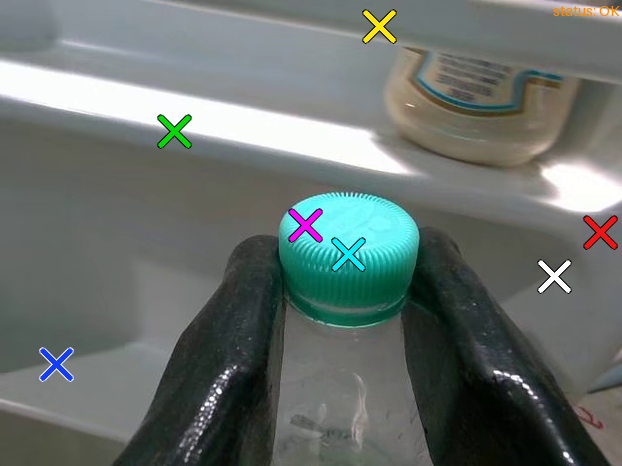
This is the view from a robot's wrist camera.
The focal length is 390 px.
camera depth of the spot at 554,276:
128 mm.
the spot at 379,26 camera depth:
91 mm.
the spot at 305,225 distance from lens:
83 mm.
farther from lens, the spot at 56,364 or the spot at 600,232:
The spot at 56,364.
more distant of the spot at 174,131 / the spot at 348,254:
The spot at 174,131.
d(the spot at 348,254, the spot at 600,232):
85 mm.
